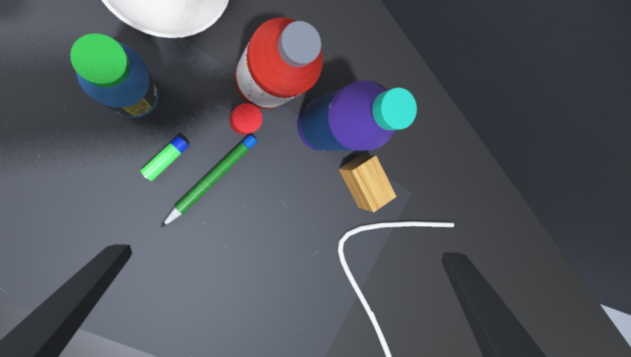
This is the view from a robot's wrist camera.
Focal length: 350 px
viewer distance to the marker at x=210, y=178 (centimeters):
36
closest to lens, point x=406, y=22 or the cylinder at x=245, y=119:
cylinder at x=245, y=119
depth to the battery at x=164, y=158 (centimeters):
34
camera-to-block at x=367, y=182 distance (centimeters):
39
